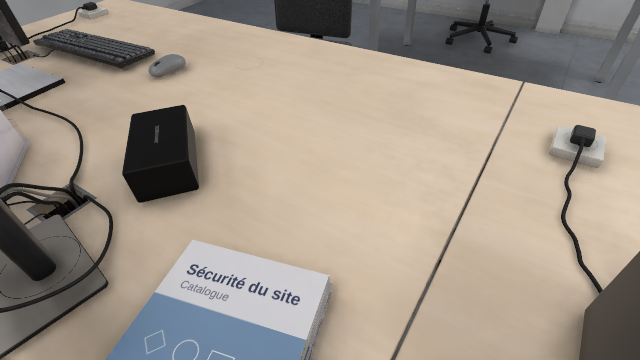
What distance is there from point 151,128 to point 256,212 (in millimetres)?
276

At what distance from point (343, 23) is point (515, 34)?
175.1 cm

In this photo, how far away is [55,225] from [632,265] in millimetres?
809

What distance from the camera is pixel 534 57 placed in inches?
103.81

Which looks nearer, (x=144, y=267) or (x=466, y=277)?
(x=466, y=277)

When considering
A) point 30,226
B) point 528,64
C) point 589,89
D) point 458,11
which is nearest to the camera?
point 30,226

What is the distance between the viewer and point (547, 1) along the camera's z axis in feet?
9.282

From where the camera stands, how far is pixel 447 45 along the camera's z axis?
9.391 feet

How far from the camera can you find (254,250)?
558 millimetres

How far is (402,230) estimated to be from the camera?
575 millimetres

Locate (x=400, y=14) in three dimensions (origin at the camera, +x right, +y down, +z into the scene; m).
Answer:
(0.776, -1.595, 3.442)

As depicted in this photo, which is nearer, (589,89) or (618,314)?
(618,314)

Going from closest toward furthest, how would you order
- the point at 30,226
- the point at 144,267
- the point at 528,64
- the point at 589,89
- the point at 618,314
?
the point at 618,314, the point at 144,267, the point at 30,226, the point at 589,89, the point at 528,64

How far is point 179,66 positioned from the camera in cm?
103.6

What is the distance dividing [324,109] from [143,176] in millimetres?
429

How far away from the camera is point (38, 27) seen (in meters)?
1.390

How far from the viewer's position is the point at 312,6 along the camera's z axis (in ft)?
5.927

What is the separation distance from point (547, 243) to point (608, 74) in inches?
101.43

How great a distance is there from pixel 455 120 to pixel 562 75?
218.1 cm

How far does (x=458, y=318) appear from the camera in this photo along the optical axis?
464mm

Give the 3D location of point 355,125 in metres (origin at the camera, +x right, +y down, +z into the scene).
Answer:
(0.080, -0.122, 0.800)

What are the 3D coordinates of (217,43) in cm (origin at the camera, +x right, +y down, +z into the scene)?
(-34.1, -45.5, 119.0)

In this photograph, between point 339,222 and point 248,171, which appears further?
point 248,171
